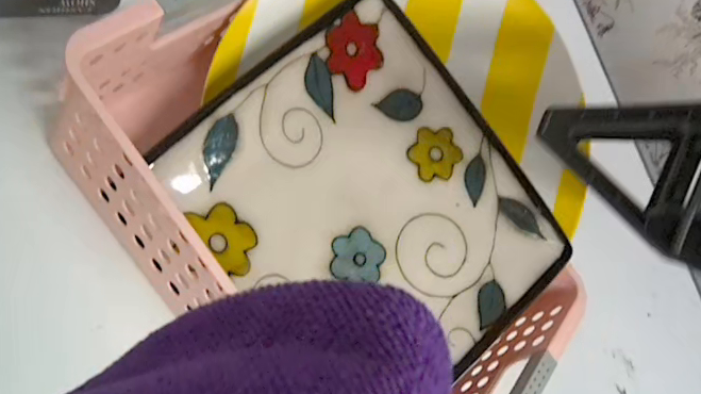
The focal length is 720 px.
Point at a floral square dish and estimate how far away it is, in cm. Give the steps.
Location: (340, 170)
Endpoints: (254, 67), (477, 354)
Size in pixels = sqrt((477 - 254)^2 + (354 - 67)^2) = 363 px
True size: about 21.1 cm
Distance from the camera = focal length * true size / size in pixels = 720 * 21.1 / 363 = 41.9 cm
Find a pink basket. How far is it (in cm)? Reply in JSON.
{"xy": [142, 55], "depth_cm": 39.8}
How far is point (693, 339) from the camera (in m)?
0.675
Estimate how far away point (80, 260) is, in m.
0.384
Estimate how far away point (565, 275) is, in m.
0.476
